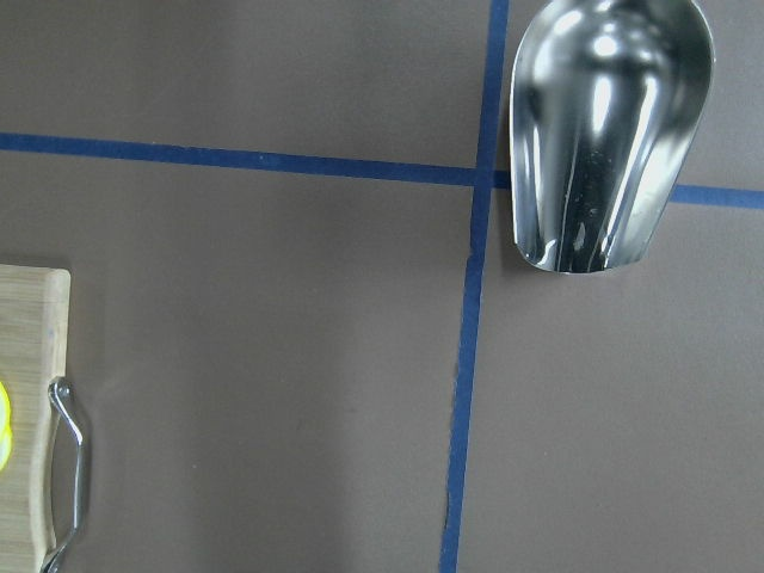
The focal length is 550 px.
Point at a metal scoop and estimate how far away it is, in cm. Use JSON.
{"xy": [608, 133], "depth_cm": 28.8}
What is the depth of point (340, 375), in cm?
32.2
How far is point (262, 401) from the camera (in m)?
0.32
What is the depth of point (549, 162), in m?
0.30
